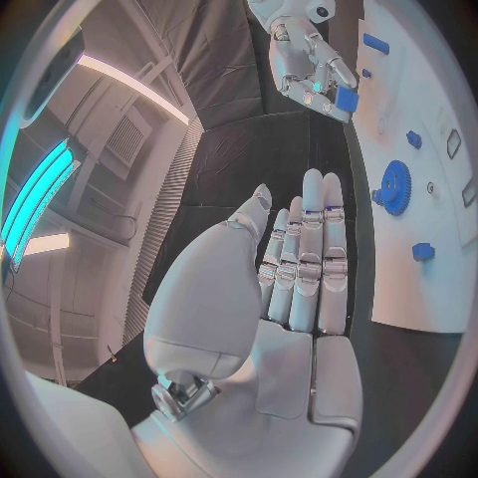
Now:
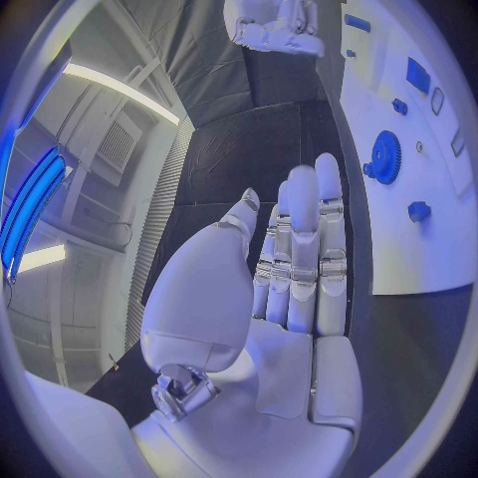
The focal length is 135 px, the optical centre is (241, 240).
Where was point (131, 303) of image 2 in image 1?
[132, 296]
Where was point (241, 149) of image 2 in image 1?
[249, 155]
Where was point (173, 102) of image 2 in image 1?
[184, 101]
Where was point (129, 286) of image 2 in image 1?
[131, 280]
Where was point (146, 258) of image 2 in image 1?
[150, 254]
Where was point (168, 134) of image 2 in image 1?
[178, 133]
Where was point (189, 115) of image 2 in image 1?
[199, 116]
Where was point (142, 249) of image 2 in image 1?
[146, 245]
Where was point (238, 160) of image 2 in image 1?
[246, 166]
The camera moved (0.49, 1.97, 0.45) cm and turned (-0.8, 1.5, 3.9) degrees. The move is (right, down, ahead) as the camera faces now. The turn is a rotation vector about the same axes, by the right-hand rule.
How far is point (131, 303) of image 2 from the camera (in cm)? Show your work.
In image 1: (132, 296)
Lens distortion: too large to triangulate
Estimated depth ~ 121.6 cm
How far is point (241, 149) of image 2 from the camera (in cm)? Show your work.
In image 1: (249, 155)
Lens distortion: too large to triangulate
Estimated depth ~ 95.9 cm
